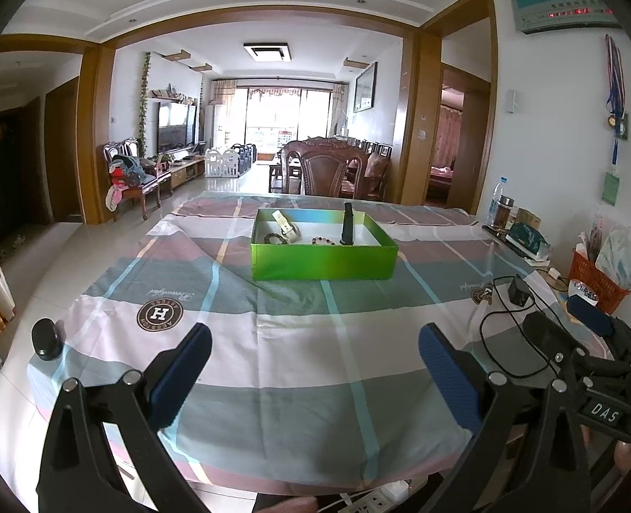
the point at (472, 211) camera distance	1.4 m
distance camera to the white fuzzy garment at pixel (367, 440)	Not visible
